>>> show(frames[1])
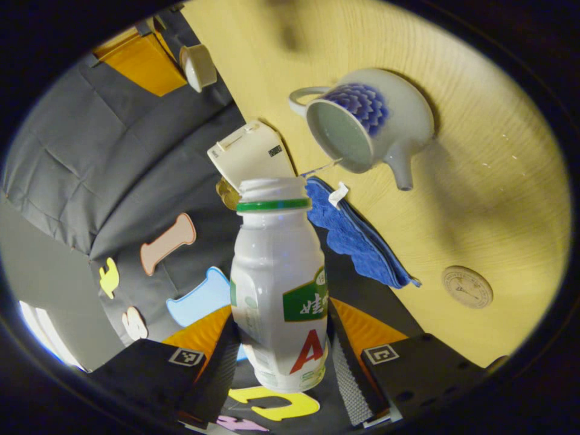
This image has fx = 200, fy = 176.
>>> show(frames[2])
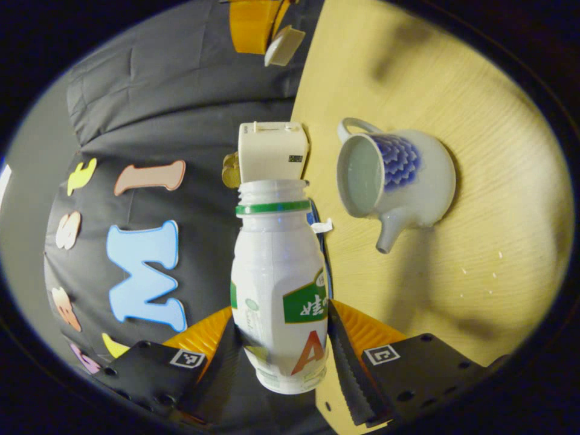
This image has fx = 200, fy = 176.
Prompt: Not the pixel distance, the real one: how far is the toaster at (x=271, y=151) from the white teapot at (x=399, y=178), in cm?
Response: Around 37.4 centimeters, point to point.

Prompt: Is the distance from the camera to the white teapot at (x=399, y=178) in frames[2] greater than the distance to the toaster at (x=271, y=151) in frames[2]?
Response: no

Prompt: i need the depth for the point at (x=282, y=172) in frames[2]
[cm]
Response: I'd say 48.6 centimeters.

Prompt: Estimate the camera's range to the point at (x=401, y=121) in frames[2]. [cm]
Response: The point at (x=401, y=121) in frames[2] sits about 15.3 centimeters away.

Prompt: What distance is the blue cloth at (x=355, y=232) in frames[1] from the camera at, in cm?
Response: 35.8 centimeters from the camera.

